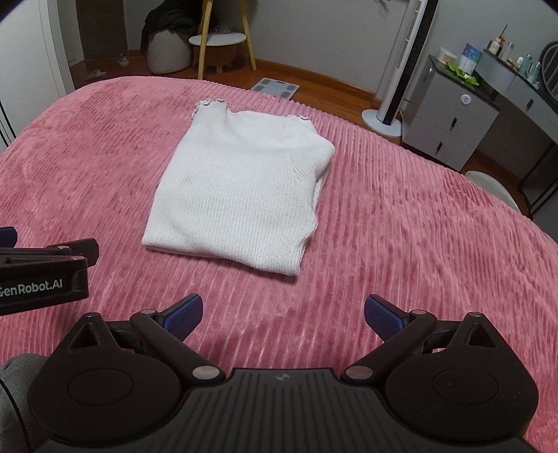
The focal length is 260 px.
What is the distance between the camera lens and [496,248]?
0.352m

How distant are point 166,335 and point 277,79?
1859 mm

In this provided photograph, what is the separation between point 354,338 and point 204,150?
0.297 metres

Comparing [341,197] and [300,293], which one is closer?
[300,293]

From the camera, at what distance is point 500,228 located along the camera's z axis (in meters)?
0.379

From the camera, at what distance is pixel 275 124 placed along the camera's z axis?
373 mm

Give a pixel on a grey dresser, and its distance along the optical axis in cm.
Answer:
(450, 118), 103.7 cm

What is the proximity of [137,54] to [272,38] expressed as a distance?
1.384 m

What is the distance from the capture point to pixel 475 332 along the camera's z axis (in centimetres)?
7.0

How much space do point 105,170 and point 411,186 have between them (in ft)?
1.711

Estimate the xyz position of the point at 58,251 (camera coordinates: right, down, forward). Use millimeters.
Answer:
(-113, 9, 95)

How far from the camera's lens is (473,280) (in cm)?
31.6

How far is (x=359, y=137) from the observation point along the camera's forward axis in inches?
18.02

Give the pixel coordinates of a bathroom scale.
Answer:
[276, 89]

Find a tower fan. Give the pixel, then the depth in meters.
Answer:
[394, 87], 1.199 meters

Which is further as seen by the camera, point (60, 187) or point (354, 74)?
point (354, 74)

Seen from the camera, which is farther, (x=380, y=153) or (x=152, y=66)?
(x=152, y=66)

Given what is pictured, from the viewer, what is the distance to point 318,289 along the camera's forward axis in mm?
286

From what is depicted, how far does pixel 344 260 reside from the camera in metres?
0.309

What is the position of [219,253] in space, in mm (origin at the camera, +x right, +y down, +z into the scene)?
(-66, 20, 271)
